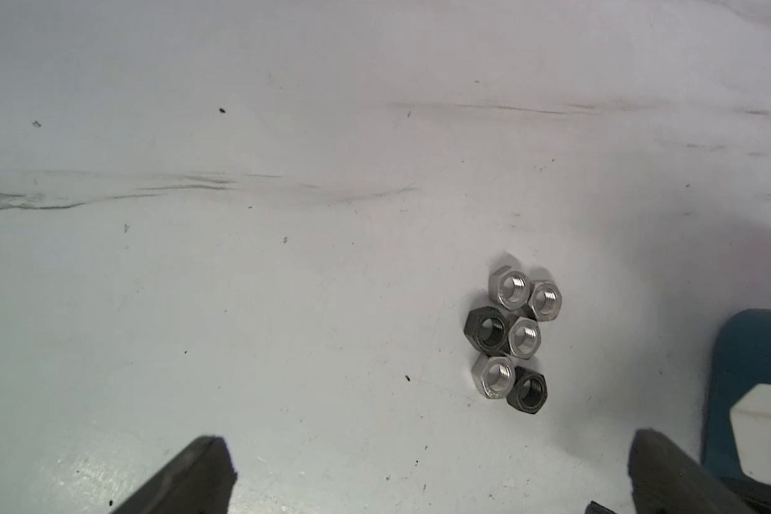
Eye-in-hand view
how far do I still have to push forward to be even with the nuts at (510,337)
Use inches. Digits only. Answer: 5.4
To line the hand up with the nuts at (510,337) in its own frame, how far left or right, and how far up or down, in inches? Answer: right by 2.4 and down by 3.7
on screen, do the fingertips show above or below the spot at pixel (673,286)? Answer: below
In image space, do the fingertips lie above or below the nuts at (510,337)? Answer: below
